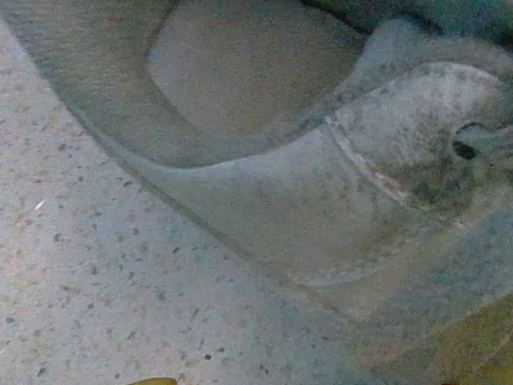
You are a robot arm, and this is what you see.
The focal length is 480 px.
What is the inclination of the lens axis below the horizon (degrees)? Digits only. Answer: 63
